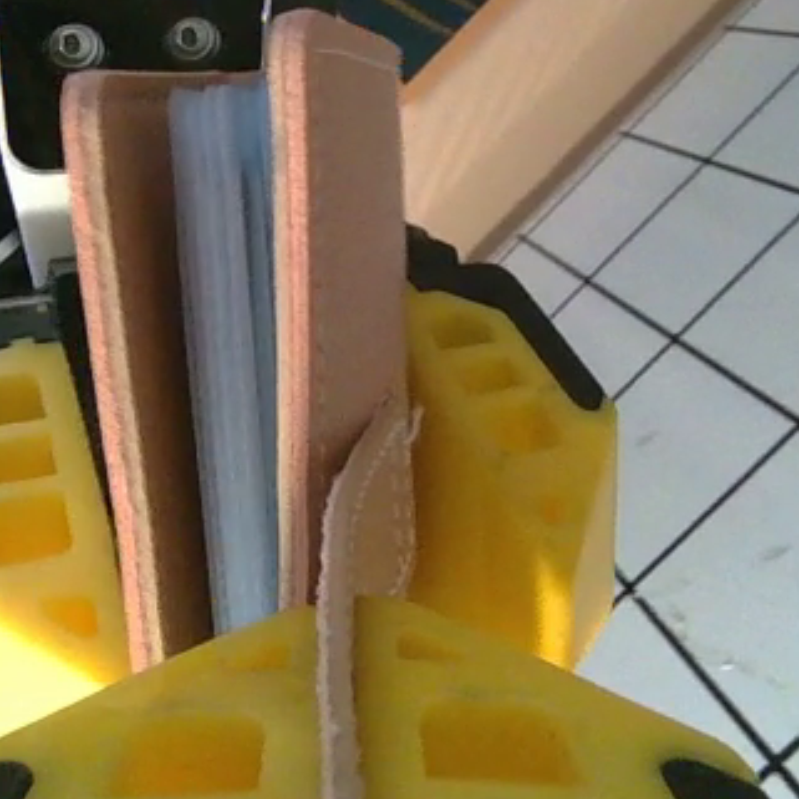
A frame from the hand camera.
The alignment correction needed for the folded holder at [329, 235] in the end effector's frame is 0.1 cm to the left and 3.6 cm up.
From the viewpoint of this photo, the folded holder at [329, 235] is 9.3 cm away.
